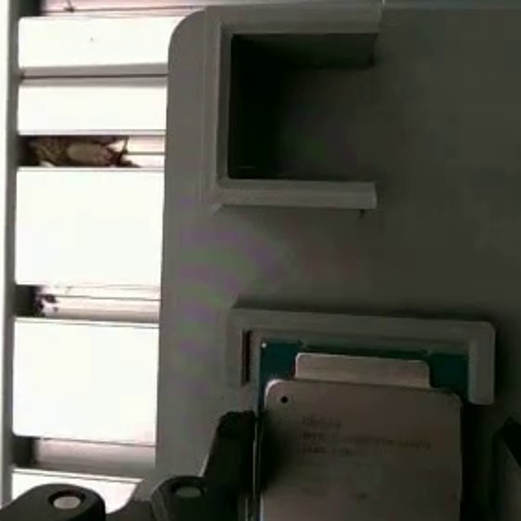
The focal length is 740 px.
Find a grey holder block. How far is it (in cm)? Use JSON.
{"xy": [263, 52], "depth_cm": 15.5}
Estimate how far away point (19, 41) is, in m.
0.197
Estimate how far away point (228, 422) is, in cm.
15.1
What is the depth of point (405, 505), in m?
0.140
